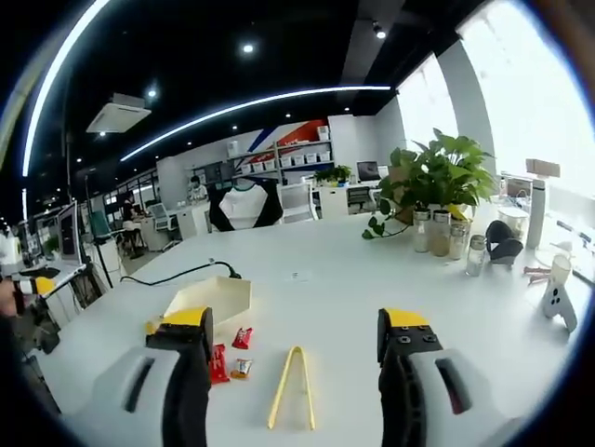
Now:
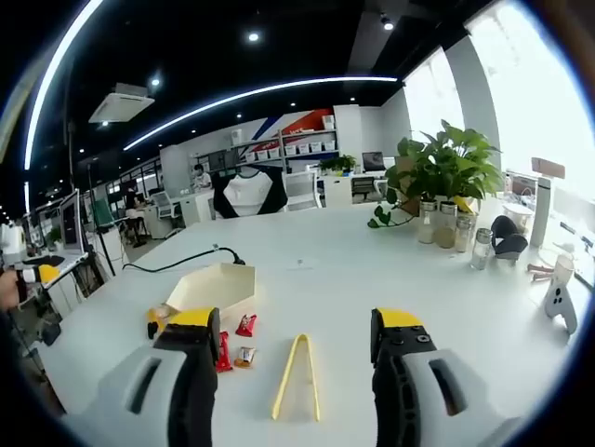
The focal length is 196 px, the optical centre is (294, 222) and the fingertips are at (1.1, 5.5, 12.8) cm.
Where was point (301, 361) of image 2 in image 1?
[296, 372]
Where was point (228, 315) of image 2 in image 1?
[224, 328]
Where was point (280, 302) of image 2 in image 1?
[275, 315]
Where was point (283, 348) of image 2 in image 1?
[278, 360]
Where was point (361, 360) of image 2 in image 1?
[357, 370]
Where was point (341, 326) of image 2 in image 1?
[336, 337]
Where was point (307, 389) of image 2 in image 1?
[302, 399]
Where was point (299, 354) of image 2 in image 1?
[294, 365]
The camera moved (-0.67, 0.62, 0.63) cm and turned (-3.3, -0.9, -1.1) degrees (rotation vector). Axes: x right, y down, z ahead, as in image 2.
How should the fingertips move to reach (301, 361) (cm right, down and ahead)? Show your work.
Match in image 1: (296, 372)
Lens distortion: too large to triangulate
Depth ≈ 21.9 cm
Right of the camera ≈ 0.9 cm
Down from the camera ≈ 19.1 cm
Offset = (right, down, depth) − fingertips = (0.9, 19.1, 21.9) − (1.1, 5.5, 12.8) = (-0.2, 13.6, 9.1) cm
Between the fingers? no
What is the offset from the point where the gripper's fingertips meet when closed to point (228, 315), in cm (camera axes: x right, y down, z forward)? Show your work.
Match in image 1: (224, 328)
Lens distortion: too large to triangulate
Depth ≈ 30.8 cm
Right of the camera ≈ -11.9 cm
Down from the camera ≈ 16.7 cm
Offset = (right, down, depth) − fingertips = (-11.9, 16.7, 30.8) − (1.1, 5.5, 12.8) = (-13.0, 11.2, 18.0) cm
Between the fingers? no
